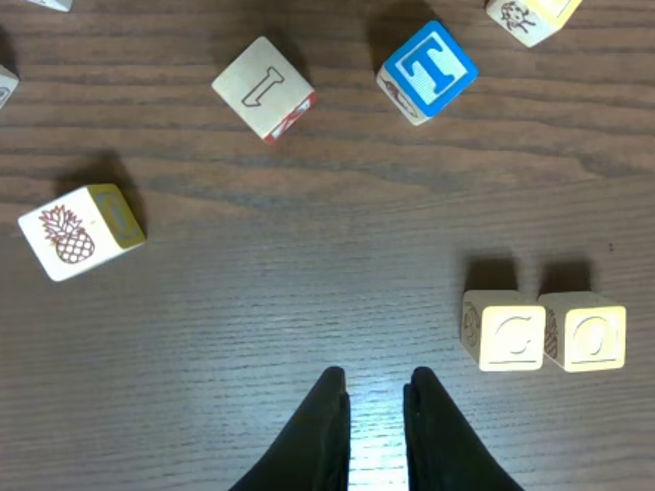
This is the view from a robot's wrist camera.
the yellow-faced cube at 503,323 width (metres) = 0.038
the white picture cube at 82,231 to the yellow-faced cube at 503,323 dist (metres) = 0.181
